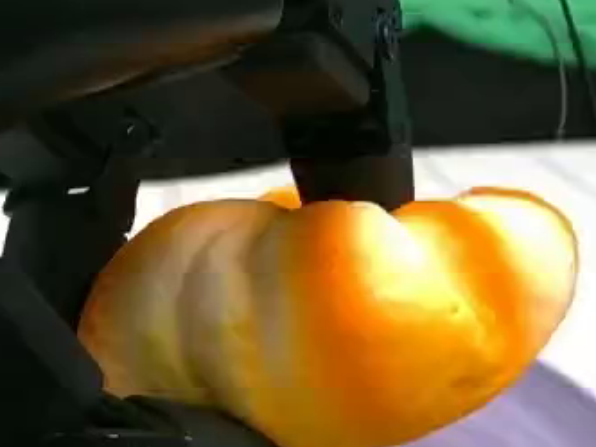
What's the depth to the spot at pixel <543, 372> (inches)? 9.7 in
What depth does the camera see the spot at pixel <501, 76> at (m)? 0.527 m
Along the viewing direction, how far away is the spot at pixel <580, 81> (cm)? 53.7 cm
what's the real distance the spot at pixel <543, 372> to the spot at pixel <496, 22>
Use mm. 345 mm
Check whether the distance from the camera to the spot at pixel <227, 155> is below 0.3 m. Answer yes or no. no
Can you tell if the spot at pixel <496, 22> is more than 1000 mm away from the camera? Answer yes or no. no
